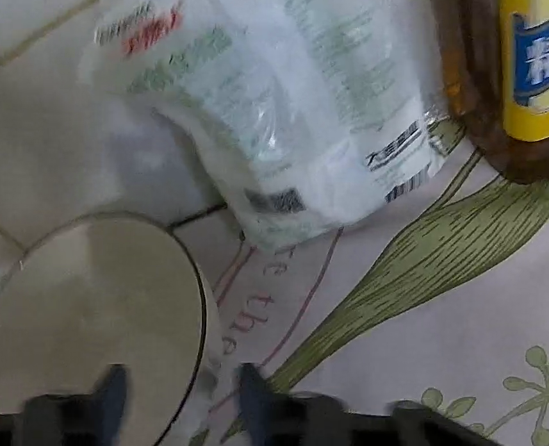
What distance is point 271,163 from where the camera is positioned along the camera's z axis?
0.177 meters

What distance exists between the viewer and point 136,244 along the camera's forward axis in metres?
0.173

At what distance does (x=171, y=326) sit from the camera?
0.159 metres

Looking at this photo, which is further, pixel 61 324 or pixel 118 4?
pixel 61 324

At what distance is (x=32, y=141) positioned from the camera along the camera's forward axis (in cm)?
20.1

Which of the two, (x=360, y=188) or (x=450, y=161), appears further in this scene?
(x=450, y=161)

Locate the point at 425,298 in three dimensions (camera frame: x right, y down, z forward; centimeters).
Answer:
(6.5, 3.0, 19.4)

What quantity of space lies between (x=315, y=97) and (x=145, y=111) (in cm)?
8.2

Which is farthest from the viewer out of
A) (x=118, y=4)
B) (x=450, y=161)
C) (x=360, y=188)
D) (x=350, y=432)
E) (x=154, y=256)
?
(x=450, y=161)

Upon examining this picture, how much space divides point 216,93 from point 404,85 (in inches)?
2.93

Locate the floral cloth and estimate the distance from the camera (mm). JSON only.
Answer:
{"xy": [475, 336], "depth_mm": 179}

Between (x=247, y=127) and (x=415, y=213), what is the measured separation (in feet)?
0.305

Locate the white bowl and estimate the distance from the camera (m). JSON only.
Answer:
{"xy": [91, 336], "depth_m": 0.178}

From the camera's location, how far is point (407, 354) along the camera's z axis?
0.603 feet

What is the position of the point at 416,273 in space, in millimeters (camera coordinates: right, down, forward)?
(62, 20, 201)

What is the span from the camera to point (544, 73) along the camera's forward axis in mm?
154

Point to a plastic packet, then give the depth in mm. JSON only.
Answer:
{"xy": [283, 81], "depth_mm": 164}

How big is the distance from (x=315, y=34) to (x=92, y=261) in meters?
0.122

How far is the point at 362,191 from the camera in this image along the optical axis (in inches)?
7.58

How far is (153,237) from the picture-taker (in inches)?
6.60
